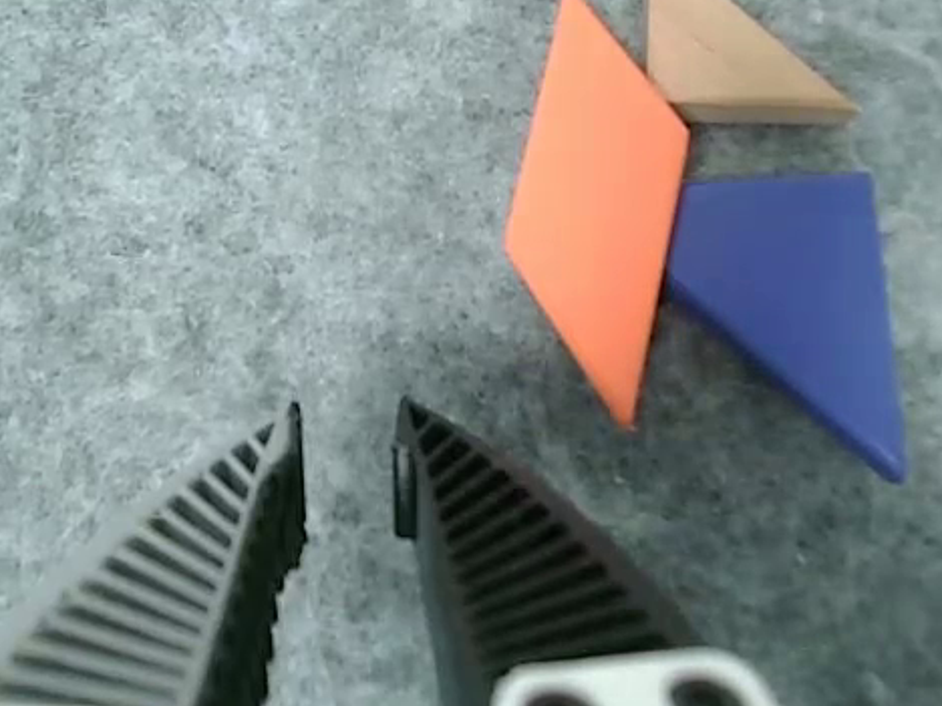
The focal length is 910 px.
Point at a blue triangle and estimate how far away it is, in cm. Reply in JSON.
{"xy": [796, 302], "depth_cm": 13.9}
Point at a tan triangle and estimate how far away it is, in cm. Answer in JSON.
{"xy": [735, 59], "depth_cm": 14.8}
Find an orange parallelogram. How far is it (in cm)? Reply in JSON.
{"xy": [596, 200], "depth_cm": 14.9}
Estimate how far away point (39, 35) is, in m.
0.19
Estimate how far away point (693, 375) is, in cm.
14.6
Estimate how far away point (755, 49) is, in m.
0.15
